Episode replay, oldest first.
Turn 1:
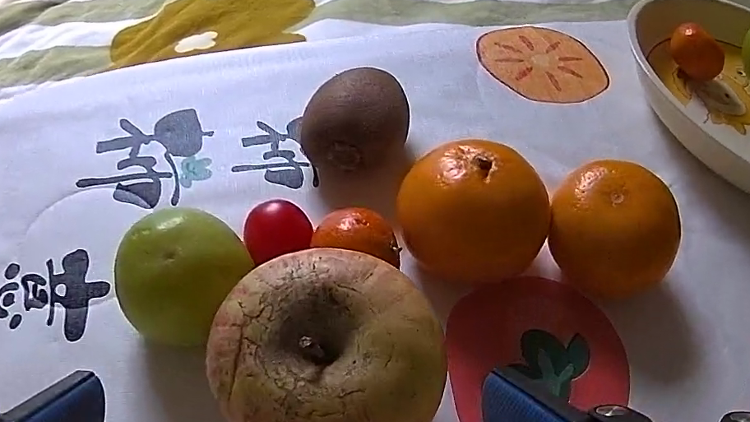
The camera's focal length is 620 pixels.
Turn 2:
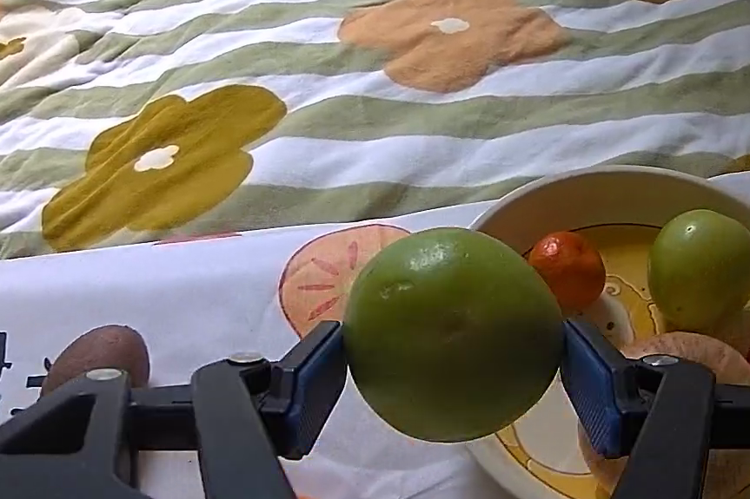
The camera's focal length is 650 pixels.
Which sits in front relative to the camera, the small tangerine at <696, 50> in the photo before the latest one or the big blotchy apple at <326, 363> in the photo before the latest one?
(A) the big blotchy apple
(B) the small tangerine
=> (A) the big blotchy apple
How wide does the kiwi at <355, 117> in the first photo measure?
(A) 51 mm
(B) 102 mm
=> (A) 51 mm
